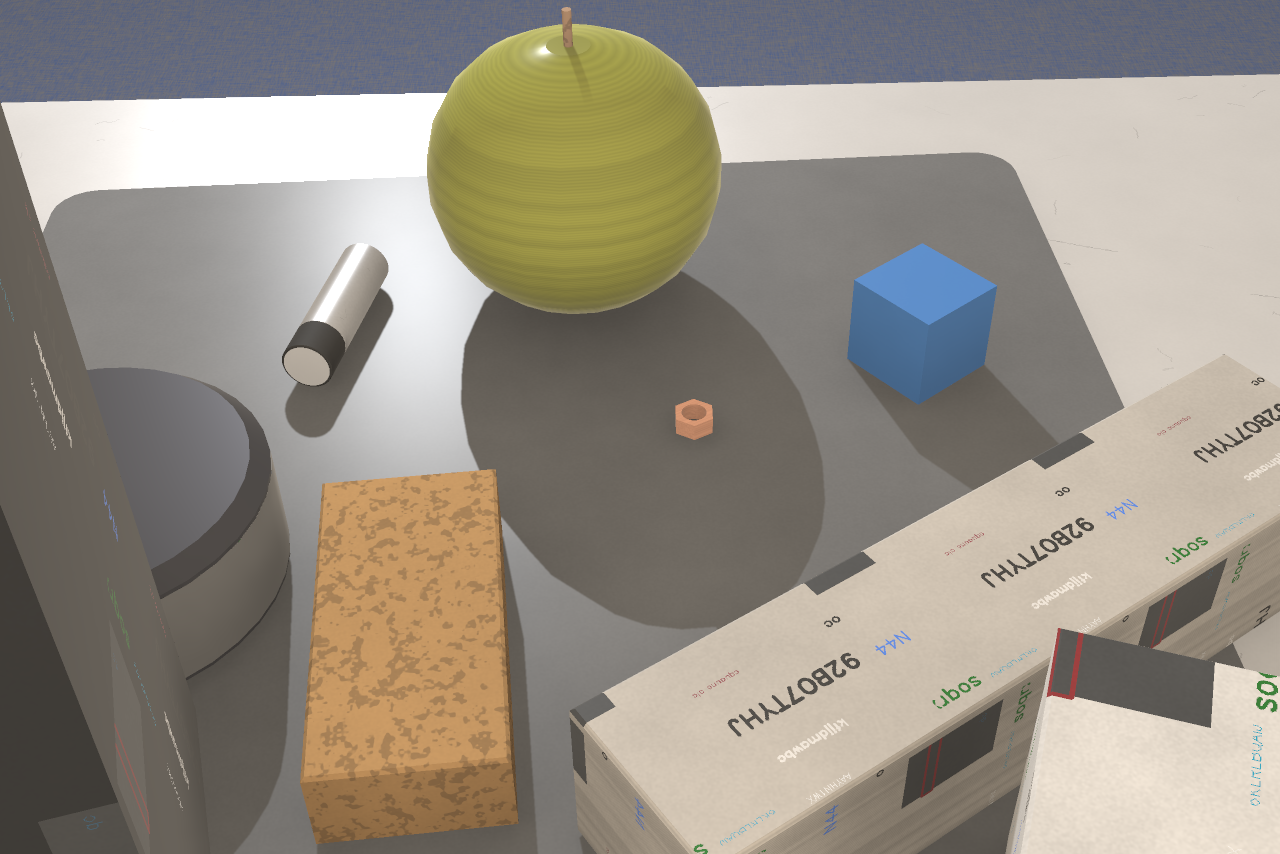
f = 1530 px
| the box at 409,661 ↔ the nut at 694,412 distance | 12.0 centimeters |
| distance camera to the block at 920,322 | 39.5 centimeters |
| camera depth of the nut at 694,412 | 40.6 centimeters |
